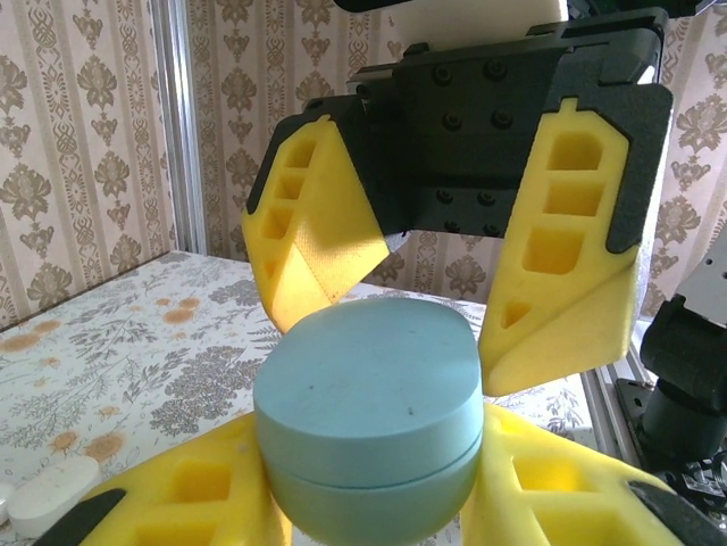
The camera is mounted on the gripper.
Find the distance between the spot at (x=574, y=255) and the spot at (x=553, y=365). (in cm) Reply in plain English.
Answer:
Just about 2.3 centimetres.
For the pale blue oval charging case located at (x=370, y=411) and the spot at (x=61, y=155), whose distance to the camera is larger? Reply in plain English.
Answer:
The spot at (x=61, y=155) sits farther back.
I want to know how far the spot at (x=574, y=255) is from the camera. (in cm) Reply in plain English.
Answer:
The spot at (x=574, y=255) sits about 9.1 centimetres away.
In this picture, how far from the camera is the spot at (x=553, y=365) (cm)? Reply in plain English.
Answer:
It's 9.2 centimetres away.
Camera-to-spot at (x=185, y=373) range (cm)? Reply in plain English.
Answer:
The spot at (x=185, y=373) sits about 50.0 centimetres away.
Please determine whether the spot at (x=61, y=309) is closer to the camera than the spot at (x=468, y=501). Write 1 for yes and 0 for no.
Answer:
0
What's the camera's distance to the spot at (x=53, y=236) (cm)? Reply in plain English.
Answer:
Approximately 61.8 centimetres.
Can you measure the spot at (x=61, y=309) to the pale blue oval charging case located at (x=370, y=411) (cm)? Reply in plain English.
Answer:
Estimated: 69.2 centimetres.
